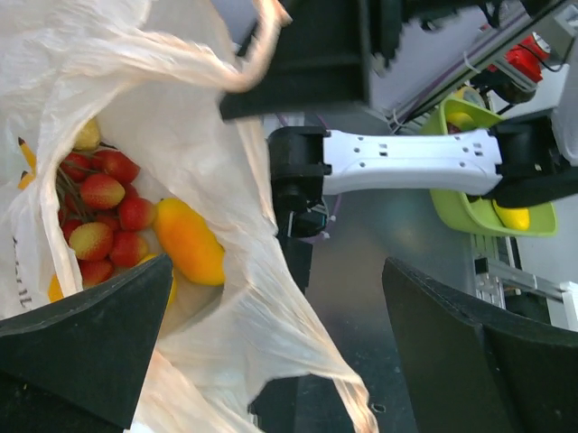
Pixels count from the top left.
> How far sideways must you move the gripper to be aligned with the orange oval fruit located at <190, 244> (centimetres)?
Left: 10.4 cm
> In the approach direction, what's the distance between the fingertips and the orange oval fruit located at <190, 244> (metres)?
Approximately 0.147 m
